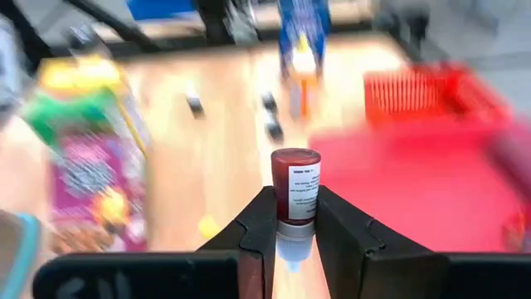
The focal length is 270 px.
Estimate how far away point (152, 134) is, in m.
0.415
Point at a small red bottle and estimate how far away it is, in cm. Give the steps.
Position in the image: (295, 162)
Opposite edges: (274, 186), (318, 186)
Apparent size = 318 - 274 = 44 px
Real size ~ 1.5 cm
Distance from the camera = focal length * real size / apparent size = 270 * 1.5 / 44 = 9.2 cm
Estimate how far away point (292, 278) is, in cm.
26.7
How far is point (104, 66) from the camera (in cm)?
30.5
